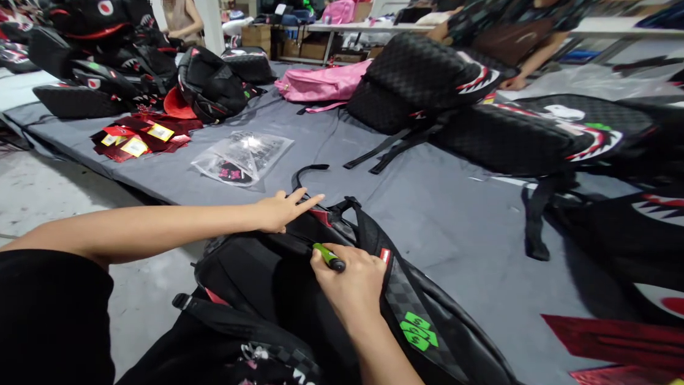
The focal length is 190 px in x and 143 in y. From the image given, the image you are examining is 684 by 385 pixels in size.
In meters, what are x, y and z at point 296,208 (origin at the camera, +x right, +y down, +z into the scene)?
(-0.075, 0.037, 0.340)

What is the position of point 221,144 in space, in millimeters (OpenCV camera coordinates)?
(-348, -201, 510)

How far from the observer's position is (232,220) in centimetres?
21.8

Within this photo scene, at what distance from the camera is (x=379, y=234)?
0.391m

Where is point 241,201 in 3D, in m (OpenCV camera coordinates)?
(-0.260, 0.033, 0.478)

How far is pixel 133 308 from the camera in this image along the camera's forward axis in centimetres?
65.1

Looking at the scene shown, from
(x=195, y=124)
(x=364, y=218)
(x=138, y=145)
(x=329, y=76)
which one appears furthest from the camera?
(x=329, y=76)

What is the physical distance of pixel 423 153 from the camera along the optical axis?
880 millimetres

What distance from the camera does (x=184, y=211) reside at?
0.566 feet

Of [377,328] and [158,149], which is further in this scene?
[158,149]

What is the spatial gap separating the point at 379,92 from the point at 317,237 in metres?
0.742

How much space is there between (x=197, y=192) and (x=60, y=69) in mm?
1155

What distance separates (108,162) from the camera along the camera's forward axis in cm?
43.0

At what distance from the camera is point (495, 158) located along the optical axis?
2.853ft

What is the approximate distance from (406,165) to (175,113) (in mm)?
1012

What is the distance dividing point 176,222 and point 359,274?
9.59 inches

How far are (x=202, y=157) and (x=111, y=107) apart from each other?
2.474ft

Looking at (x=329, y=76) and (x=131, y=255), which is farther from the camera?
(x=329, y=76)

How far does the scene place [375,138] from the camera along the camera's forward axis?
2.911 ft

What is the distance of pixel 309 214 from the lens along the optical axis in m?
0.375

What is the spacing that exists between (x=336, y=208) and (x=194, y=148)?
0.613 m

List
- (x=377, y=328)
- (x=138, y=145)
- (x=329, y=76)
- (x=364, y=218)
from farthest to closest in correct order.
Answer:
(x=329, y=76) > (x=138, y=145) > (x=364, y=218) > (x=377, y=328)

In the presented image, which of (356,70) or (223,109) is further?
(356,70)
